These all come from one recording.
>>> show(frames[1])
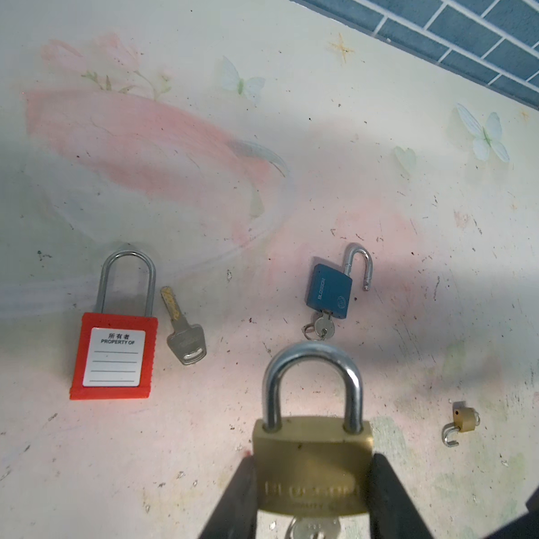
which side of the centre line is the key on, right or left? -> left
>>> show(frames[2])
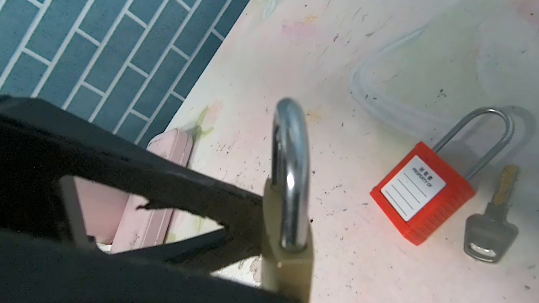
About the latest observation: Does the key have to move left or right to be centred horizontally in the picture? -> left
